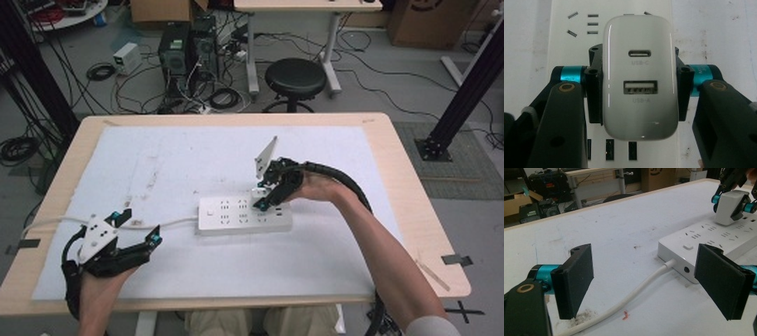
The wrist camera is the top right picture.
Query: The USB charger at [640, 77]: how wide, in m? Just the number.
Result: 0.034
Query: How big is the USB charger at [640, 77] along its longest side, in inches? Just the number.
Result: 2.3
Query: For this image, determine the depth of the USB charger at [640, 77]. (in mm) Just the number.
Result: 82
